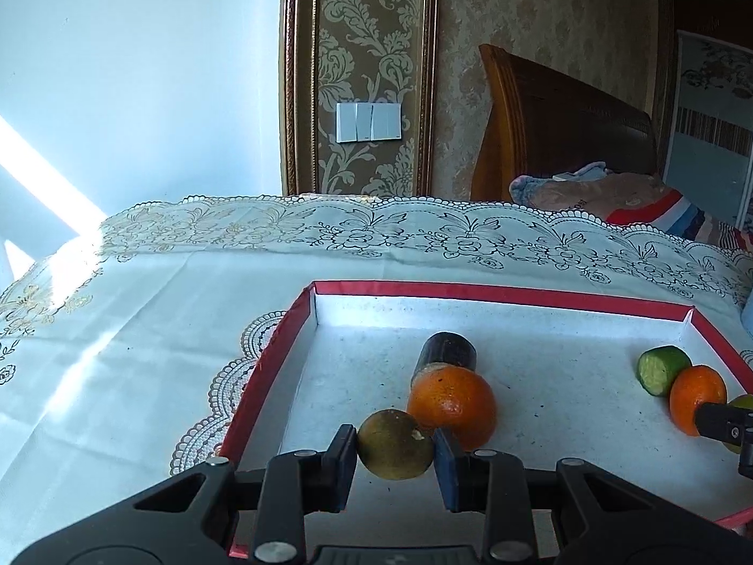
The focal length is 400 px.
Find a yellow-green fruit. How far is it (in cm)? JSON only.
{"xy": [394, 449], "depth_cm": 13.5}
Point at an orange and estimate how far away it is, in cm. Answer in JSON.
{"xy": [698, 384], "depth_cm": 18.6}
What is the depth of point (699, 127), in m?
2.273
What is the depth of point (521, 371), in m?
0.249
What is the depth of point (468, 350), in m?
0.219
